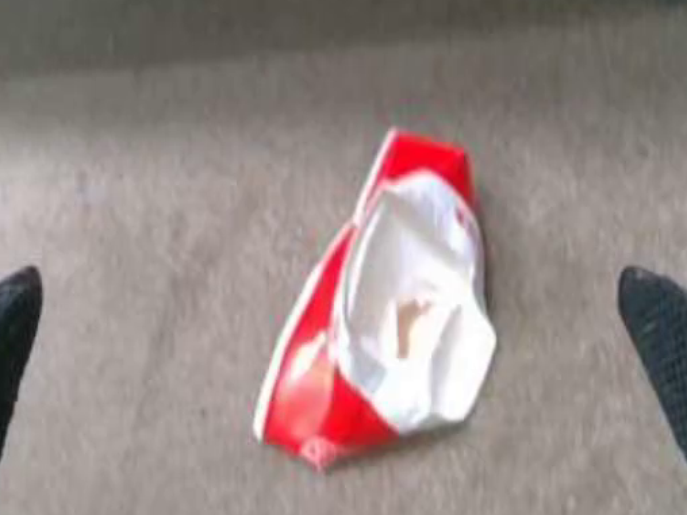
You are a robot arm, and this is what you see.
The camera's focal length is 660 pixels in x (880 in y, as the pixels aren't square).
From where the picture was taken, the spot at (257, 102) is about 49.6 cm away.
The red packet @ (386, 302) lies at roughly 35.8 cm from the camera.
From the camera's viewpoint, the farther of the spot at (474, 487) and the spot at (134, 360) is the spot at (134, 360).
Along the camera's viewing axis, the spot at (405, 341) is 36.0 cm out.
